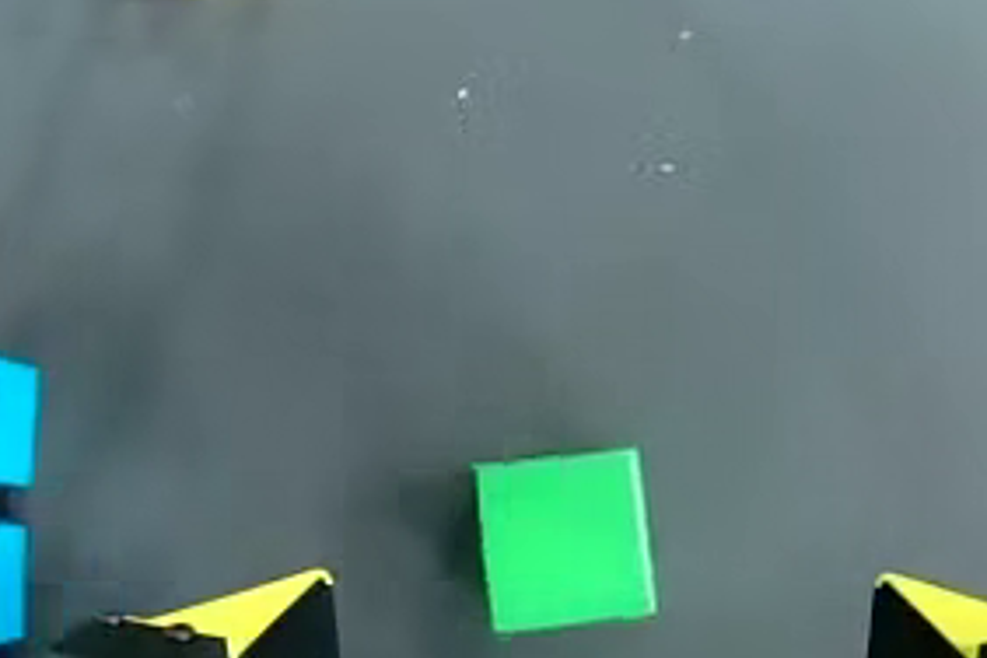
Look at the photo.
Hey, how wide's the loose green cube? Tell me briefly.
Edge to edge, the loose green cube spans 1.2in.

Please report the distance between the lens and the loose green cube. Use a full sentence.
In camera coordinates, the loose green cube has a depth of 4.9in.

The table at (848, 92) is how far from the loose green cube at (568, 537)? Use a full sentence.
The Euclidean distance from the loose green cube to the table measures 5.5in.

